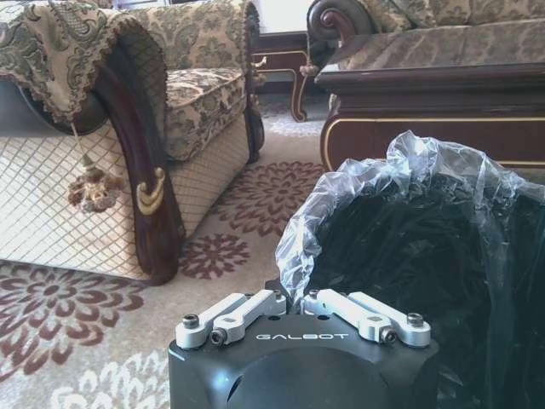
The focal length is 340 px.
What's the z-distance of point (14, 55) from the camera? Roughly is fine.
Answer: Maybe 49 centimeters.
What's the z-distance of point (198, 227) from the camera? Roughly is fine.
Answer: Maybe 117 centimeters.
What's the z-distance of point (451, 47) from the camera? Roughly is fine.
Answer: Maybe 81 centimeters.
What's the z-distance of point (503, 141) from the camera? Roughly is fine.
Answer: Maybe 68 centimeters.
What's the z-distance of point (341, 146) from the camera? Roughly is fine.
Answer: Maybe 77 centimeters.
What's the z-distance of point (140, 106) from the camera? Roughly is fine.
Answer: Maybe 76 centimeters.
